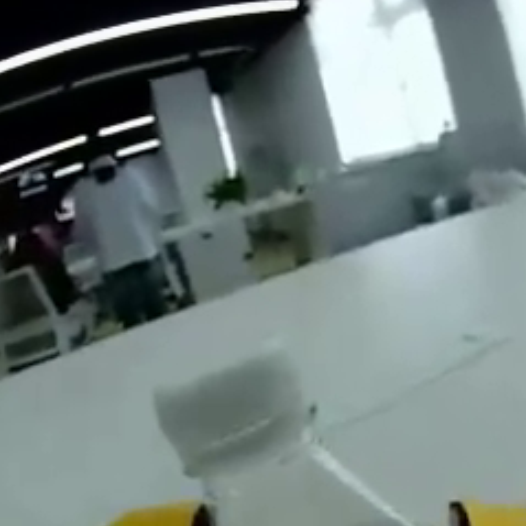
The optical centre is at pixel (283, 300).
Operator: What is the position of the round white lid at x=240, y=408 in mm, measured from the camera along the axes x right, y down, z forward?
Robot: (-16, 21, 96)
